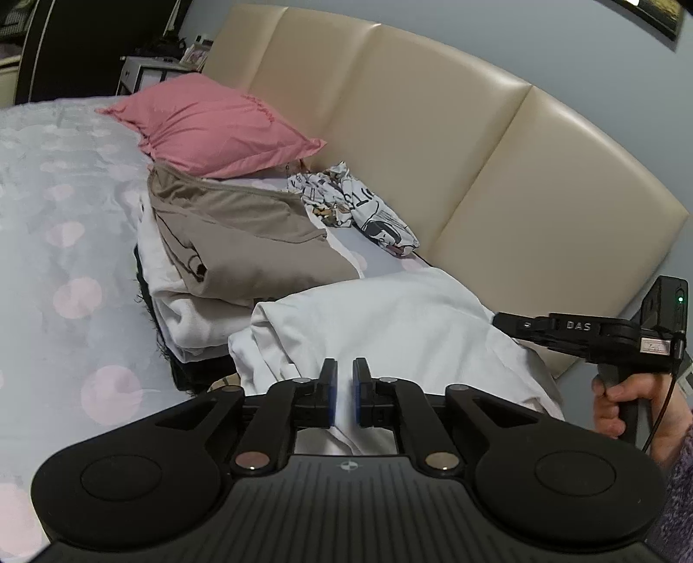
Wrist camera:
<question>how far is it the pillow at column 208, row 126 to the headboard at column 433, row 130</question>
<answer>Approx. 532 millimetres.</answer>
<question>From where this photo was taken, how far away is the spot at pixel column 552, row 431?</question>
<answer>Approx. 61 millimetres.</answer>
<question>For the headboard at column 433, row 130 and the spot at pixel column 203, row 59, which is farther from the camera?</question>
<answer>The spot at pixel column 203, row 59.</answer>
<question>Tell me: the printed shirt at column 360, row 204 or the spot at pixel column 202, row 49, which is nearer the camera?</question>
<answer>The printed shirt at column 360, row 204.</answer>
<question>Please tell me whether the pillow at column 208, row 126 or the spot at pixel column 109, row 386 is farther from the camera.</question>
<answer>The pillow at column 208, row 126.</answer>
